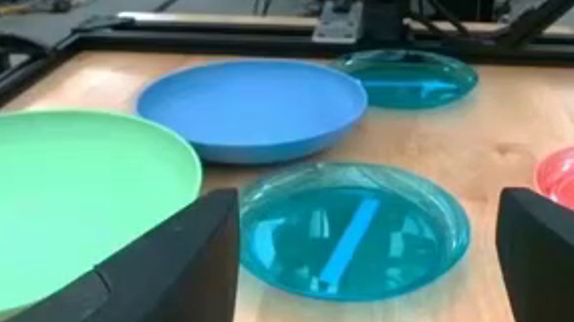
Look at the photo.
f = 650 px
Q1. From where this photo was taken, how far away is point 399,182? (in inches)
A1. 18.6

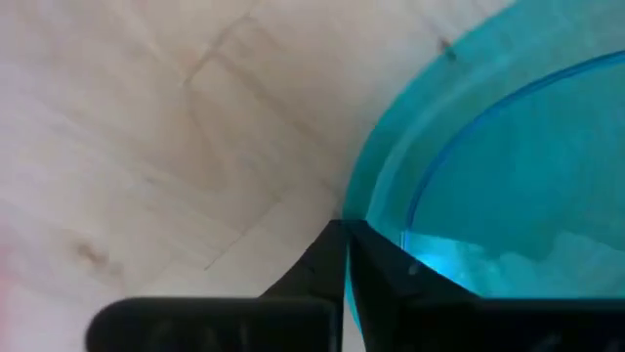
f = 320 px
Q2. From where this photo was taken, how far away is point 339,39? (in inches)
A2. 3.4

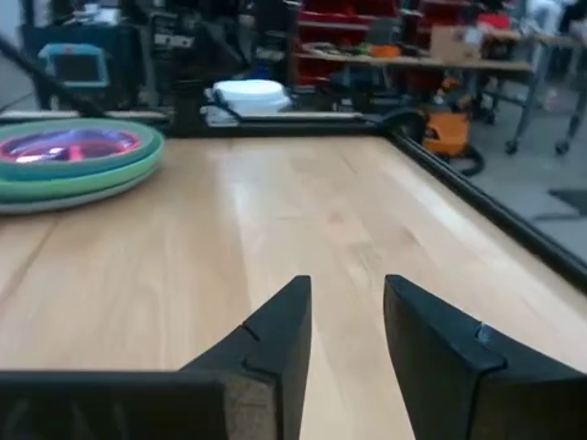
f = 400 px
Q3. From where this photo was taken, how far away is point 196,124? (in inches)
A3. 27.3

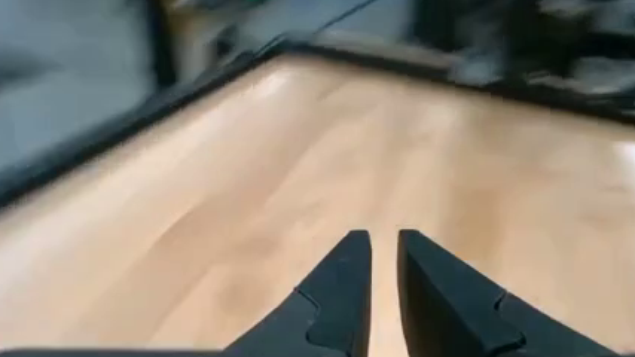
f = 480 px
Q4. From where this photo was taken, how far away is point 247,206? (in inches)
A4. 15.8

